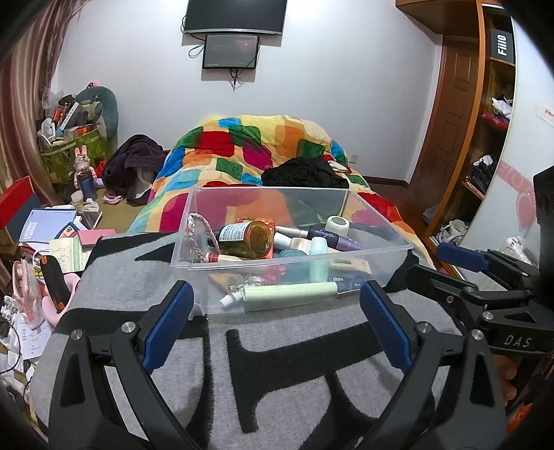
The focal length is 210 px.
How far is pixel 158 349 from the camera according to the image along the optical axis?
0.063 metres

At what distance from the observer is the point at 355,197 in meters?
0.328

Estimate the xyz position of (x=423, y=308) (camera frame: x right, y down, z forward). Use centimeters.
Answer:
(19.9, 11.6, 22.2)

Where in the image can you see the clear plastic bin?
[374,273]

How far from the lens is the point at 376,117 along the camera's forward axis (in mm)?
1739

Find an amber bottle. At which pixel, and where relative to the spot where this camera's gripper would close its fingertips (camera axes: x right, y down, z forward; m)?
(248, 239), offset (-0.030, -0.018, 0.087)

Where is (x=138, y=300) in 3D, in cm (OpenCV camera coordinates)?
(-15.3, 8.5, 18.7)

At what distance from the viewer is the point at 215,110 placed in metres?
1.479

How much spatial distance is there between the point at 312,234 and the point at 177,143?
74.1cm

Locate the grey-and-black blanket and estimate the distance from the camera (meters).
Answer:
(284, 363), 0.159 meters

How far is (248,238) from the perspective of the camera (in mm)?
218

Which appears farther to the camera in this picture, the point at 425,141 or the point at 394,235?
the point at 425,141

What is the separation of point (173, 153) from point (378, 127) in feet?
6.304

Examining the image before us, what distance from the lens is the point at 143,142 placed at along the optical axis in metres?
0.785

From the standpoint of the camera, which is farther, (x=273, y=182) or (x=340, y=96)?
(x=340, y=96)

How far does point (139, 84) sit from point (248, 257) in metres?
1.813

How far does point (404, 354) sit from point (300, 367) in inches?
5.17

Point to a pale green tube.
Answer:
[287, 291]

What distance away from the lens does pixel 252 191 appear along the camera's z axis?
301mm

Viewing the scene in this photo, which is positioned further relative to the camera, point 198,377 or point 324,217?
point 324,217

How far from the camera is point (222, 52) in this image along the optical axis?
1.138m
